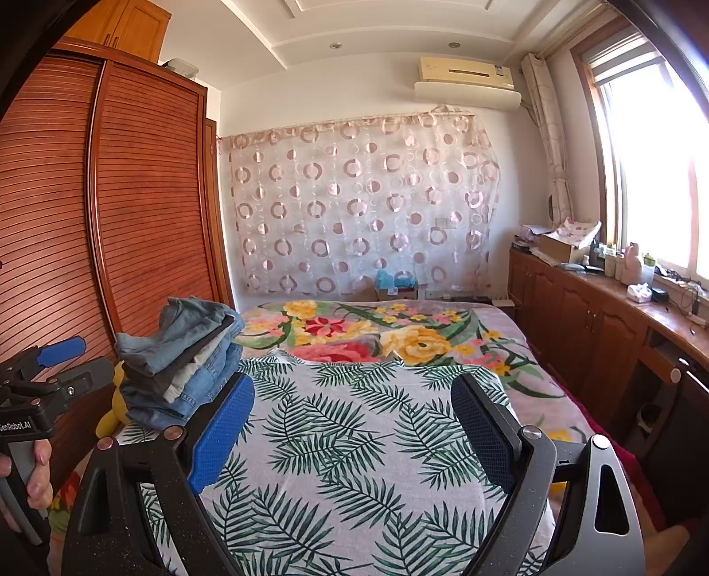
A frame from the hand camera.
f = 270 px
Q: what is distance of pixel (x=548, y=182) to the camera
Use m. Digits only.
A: 1.65
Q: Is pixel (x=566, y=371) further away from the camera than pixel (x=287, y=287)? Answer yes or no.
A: No.
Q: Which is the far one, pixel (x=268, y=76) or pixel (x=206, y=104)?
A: pixel (x=268, y=76)
